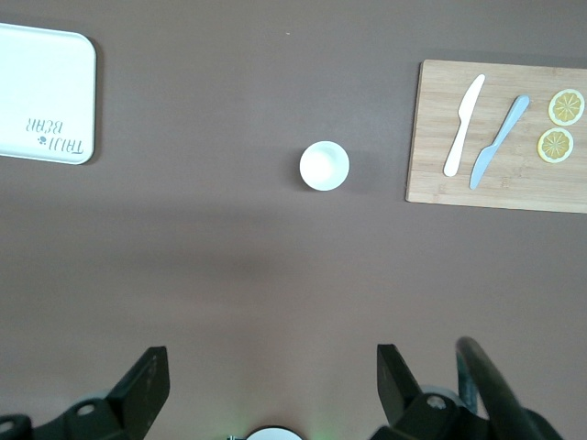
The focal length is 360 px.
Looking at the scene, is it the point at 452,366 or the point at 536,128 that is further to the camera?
the point at 452,366

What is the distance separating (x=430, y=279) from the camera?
0.661 metres

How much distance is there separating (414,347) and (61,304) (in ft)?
2.268

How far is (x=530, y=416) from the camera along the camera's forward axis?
0.306 feet

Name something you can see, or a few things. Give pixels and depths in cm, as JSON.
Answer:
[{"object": "wooden cutting board", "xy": [504, 191], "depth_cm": 61.8}]

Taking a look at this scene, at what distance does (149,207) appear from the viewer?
651 millimetres

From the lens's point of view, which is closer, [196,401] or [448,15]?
[448,15]

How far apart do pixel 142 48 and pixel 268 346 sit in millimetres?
587

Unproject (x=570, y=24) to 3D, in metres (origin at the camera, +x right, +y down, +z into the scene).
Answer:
(0.454, -0.326, 0.583)

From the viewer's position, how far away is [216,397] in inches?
28.05

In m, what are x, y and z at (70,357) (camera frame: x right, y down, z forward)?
(-0.452, 0.274, 0.705)

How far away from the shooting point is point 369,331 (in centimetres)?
68.1

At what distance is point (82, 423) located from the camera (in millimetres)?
97

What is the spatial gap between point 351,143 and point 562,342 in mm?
559

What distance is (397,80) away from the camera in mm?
605

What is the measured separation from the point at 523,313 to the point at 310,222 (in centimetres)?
44.1

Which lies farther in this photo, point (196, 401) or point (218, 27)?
point (196, 401)

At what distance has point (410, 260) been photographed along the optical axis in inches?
25.84
